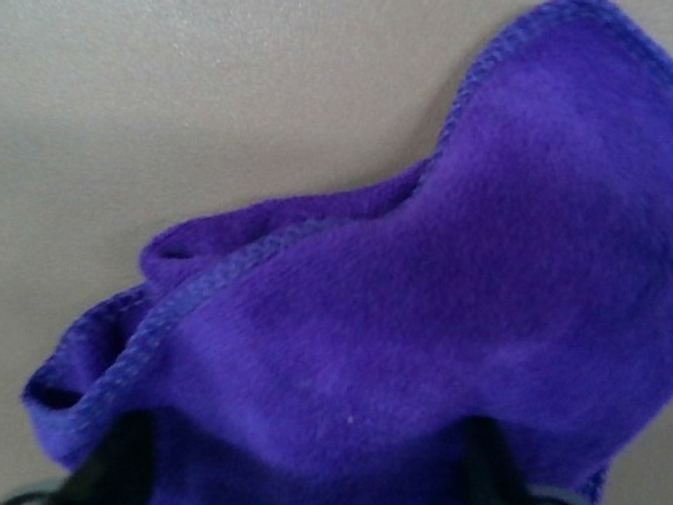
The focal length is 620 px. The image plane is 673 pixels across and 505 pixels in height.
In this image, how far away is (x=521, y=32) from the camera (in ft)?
0.449

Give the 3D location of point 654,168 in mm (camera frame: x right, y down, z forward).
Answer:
(70, -18, 133)

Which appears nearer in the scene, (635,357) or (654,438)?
(635,357)

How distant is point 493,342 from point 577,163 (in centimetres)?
4.3

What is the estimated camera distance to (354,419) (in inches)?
5.20

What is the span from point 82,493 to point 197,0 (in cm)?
11.2

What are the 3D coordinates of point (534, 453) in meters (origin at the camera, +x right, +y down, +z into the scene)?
(0.044, 0.045, 0.139)

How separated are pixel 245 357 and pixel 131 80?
7.6 centimetres

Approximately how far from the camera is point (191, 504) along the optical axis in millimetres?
146

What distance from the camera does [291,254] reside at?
0.131 meters

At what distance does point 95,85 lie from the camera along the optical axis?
15.6cm

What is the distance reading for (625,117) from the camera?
0.134 metres

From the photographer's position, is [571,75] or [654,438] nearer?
[571,75]

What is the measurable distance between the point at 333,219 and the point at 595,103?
0.210 ft

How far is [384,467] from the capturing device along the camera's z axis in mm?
137

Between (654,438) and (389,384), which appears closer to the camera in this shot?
(389,384)

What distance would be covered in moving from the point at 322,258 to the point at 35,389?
0.083 metres

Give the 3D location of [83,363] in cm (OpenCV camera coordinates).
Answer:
(-6.1, 2.7, 15.4)

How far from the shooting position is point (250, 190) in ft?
0.521

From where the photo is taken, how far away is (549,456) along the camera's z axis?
14.0 centimetres

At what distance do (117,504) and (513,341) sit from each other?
9.1cm
